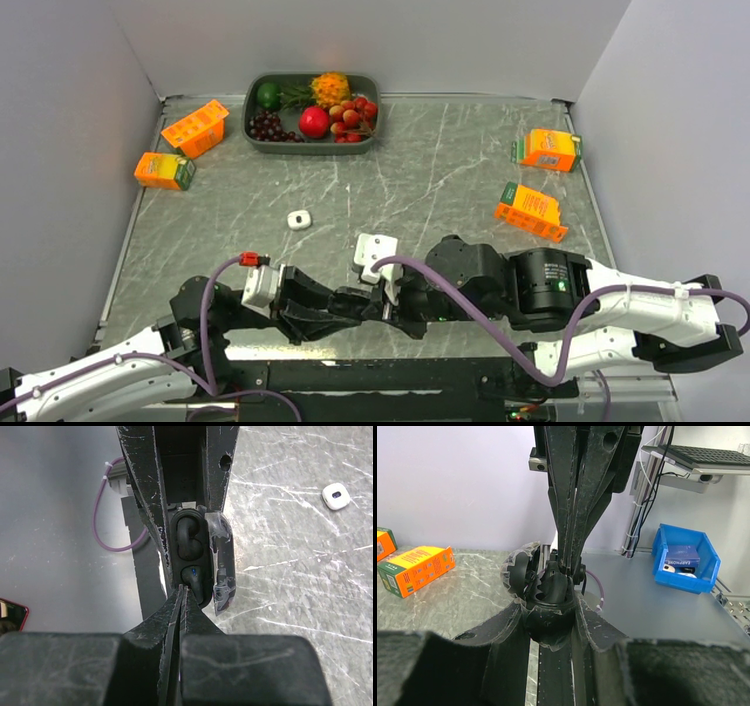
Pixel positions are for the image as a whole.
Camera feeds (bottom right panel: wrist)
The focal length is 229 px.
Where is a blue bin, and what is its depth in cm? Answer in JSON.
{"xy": [712, 567], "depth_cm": 63.7}
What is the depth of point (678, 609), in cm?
60.6
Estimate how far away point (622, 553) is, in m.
0.821
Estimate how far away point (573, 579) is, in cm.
15.0
